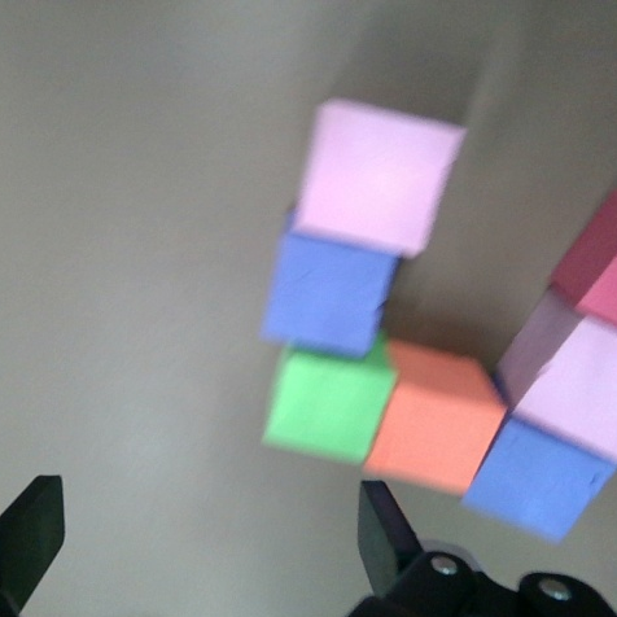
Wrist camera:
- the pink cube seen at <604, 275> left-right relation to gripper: right
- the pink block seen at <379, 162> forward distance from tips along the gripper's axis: 8 cm
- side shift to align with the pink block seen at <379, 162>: right: 7 cm
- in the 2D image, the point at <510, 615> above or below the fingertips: below
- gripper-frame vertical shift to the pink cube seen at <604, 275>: up: 8 cm
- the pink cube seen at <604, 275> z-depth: 24 cm
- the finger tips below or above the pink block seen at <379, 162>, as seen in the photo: below
